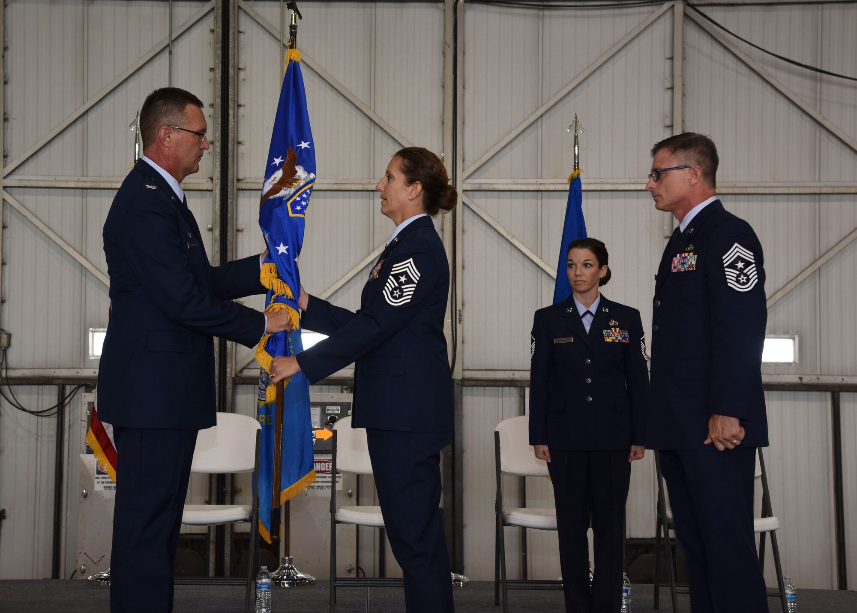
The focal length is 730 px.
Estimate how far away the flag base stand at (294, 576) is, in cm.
448.4
